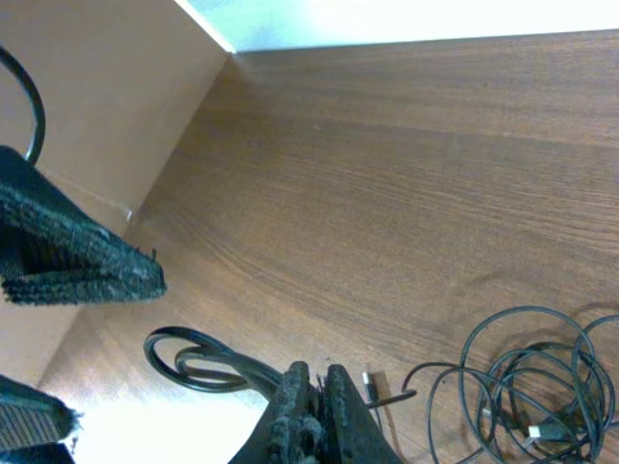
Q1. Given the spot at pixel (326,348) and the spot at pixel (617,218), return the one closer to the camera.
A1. the spot at pixel (617,218)

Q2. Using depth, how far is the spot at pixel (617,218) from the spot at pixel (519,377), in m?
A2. 0.168 m

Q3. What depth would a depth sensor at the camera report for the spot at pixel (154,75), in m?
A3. 0.829 m

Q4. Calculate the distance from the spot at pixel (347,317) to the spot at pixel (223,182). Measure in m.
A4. 0.369 m

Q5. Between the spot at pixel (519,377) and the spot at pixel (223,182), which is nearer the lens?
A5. the spot at pixel (519,377)

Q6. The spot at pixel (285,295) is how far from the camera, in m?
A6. 0.553 m

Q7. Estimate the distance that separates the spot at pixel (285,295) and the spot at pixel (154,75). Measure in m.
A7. 0.552 m

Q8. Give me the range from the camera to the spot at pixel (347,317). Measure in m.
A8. 0.485 m

